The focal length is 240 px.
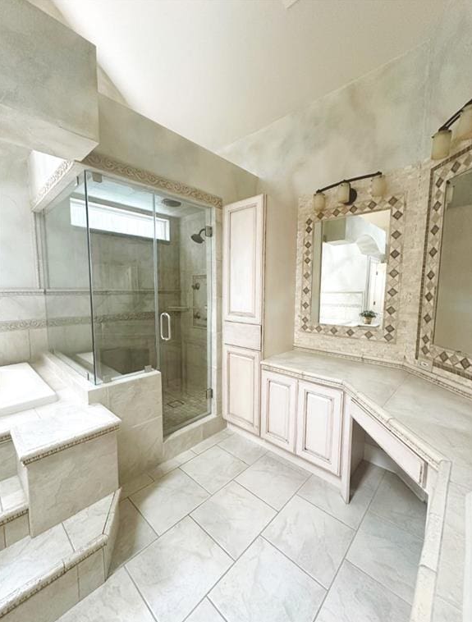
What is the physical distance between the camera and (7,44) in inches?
37.9

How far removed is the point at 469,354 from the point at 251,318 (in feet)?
4.63

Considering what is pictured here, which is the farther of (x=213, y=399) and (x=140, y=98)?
(x=140, y=98)

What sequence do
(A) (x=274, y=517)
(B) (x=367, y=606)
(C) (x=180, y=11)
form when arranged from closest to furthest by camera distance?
(B) (x=367, y=606) < (A) (x=274, y=517) < (C) (x=180, y=11)

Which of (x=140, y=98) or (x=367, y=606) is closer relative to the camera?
(x=367, y=606)

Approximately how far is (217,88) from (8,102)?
202 centimetres

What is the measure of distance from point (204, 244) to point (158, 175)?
2.30ft

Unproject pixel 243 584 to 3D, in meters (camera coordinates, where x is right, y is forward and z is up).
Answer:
(0.03, 1.16, -1.32)

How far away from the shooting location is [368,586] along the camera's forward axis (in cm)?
117

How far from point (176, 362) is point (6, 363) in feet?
5.41

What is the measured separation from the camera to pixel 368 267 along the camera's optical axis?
2.01m

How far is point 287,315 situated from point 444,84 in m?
1.88

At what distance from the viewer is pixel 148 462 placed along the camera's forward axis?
6.15 ft

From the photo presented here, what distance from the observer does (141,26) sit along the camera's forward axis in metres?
2.02

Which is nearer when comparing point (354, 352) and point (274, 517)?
point (274, 517)

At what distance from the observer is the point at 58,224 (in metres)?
2.37

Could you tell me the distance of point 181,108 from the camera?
272 cm

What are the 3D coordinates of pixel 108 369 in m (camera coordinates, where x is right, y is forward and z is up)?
(-0.95, 1.80, -0.44)

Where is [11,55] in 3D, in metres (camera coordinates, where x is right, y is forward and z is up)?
(-0.89, 0.97, 1.02)

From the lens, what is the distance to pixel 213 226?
7.44 feet

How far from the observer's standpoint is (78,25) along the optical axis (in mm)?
2337

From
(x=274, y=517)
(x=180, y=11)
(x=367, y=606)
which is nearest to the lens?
(x=367, y=606)

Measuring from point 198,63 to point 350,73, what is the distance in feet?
4.27
